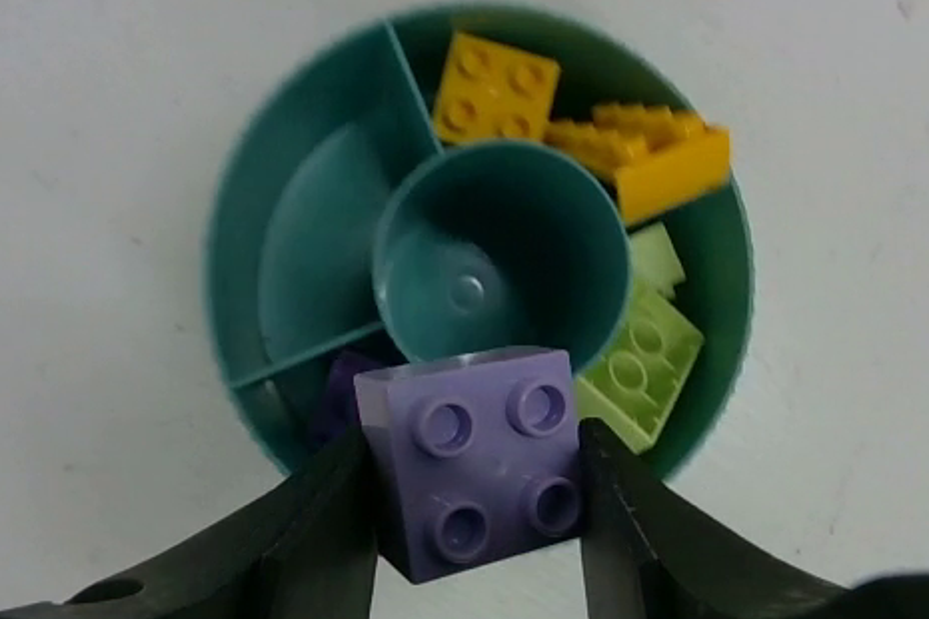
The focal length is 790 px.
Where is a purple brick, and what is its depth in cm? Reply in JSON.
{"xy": [472, 434], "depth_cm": 12.2}
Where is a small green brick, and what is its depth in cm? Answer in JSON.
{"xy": [632, 388], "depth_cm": 22.9}
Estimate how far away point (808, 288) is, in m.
0.325
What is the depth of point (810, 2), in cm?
32.6
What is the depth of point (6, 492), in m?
0.279
